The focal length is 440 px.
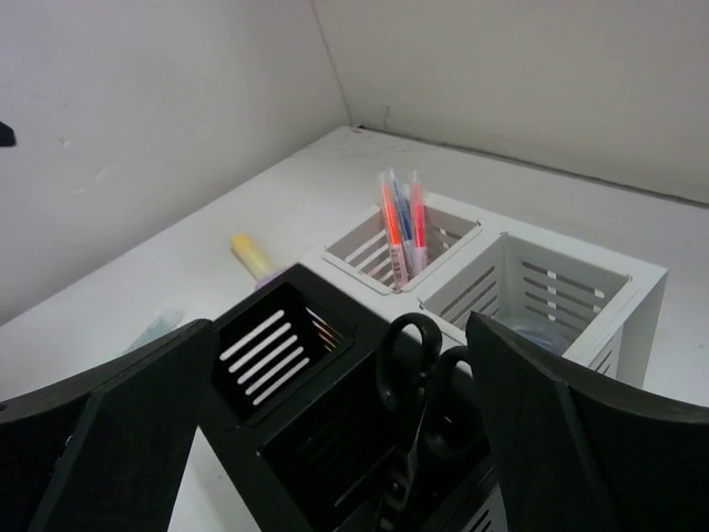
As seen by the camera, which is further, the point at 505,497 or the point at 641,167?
the point at 641,167

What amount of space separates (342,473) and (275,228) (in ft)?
1.35

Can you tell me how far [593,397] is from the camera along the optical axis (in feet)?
0.25

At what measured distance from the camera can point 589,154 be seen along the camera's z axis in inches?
20.03

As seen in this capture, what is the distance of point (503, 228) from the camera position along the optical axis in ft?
0.87

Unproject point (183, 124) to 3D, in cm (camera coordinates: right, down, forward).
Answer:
(-27.8, -23.1, 69.7)

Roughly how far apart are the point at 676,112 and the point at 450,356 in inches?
15.75

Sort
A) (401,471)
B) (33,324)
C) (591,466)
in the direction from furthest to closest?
(33,324)
(401,471)
(591,466)

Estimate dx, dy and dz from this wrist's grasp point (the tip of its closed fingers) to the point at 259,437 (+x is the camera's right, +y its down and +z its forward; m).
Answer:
(-0.039, 0.058, 0.051)

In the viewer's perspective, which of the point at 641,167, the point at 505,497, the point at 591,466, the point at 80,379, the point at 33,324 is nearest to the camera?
the point at 591,466

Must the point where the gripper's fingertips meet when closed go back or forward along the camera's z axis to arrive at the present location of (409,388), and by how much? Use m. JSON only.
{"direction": "forward", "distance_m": 0.041}

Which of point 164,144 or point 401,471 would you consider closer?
point 401,471

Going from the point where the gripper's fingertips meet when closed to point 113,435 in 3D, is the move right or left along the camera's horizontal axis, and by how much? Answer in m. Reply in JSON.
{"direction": "left", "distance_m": 0.043}

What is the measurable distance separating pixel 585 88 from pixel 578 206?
129mm

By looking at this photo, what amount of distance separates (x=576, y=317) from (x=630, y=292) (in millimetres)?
50

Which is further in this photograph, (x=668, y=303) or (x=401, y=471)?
(x=668, y=303)

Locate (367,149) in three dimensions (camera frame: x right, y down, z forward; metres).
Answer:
(0.018, -0.198, 0.722)

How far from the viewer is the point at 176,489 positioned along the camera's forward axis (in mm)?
115

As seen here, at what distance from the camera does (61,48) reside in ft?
1.89

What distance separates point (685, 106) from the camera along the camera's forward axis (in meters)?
0.40

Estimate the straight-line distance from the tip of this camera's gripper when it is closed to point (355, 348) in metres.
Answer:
0.08

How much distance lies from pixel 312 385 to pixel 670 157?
0.44 m

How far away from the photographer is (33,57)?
22.22 inches

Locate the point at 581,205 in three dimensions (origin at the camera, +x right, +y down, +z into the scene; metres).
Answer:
(0.240, -0.068, 0.466)

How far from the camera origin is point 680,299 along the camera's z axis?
346 mm

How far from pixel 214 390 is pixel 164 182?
573 mm

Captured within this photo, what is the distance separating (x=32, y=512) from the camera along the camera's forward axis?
0.220 ft
